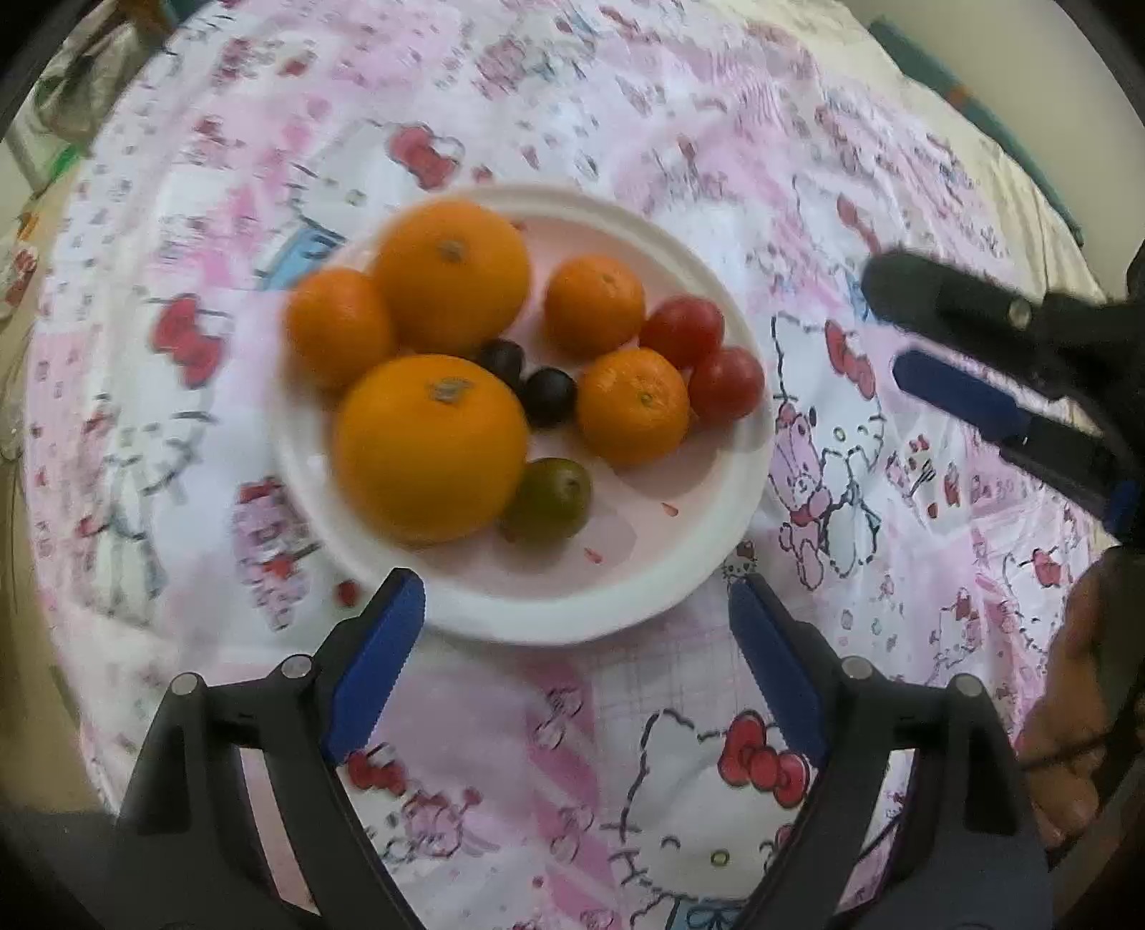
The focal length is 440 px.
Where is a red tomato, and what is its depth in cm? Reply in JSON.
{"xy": [685, 328], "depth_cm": 16.9}
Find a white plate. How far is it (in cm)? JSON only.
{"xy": [665, 521], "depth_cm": 16.7}
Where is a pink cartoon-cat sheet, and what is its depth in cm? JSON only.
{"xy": [617, 782], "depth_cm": 14.1}
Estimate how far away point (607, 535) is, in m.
0.166
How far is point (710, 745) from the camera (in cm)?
15.1
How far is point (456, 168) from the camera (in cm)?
19.0
